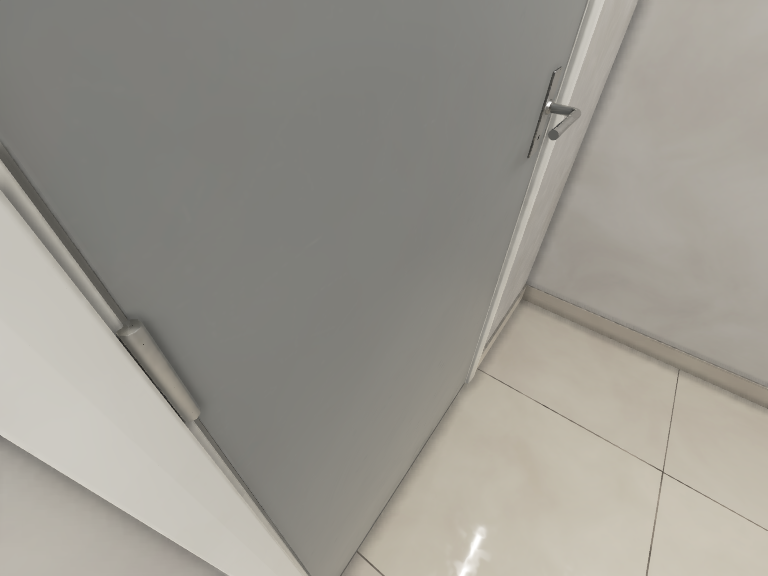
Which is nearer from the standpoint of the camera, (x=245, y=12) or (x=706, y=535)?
(x=245, y=12)

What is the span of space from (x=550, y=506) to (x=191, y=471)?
47.04 inches

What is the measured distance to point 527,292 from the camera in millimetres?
1700

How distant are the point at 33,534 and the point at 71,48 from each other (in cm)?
23.1

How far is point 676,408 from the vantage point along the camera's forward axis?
134.8 centimetres

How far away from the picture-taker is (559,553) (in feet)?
3.354

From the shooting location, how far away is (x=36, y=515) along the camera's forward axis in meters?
0.185

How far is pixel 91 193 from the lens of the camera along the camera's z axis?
0.147 m

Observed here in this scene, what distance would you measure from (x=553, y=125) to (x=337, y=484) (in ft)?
2.569

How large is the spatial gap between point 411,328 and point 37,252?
475 millimetres

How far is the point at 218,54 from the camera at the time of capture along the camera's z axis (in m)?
0.164

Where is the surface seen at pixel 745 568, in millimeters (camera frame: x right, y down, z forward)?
(998, 774, 1006)

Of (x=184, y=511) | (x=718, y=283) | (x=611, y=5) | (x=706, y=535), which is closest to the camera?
(x=184, y=511)

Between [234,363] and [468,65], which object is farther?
[468,65]

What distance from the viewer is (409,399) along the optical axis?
763 millimetres

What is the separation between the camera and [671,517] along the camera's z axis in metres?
1.092

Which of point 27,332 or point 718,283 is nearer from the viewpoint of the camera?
point 27,332

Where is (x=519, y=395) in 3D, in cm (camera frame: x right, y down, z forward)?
(51.1, 40.5, 137.4)

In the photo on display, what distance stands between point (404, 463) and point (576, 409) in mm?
708

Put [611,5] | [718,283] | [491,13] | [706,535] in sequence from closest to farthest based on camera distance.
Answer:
[491,13], [611,5], [706,535], [718,283]

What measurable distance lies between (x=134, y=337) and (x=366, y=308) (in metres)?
0.247

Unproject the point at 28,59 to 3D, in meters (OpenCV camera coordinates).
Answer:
(-0.115, -0.074, 0.117)

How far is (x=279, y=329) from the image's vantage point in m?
0.289
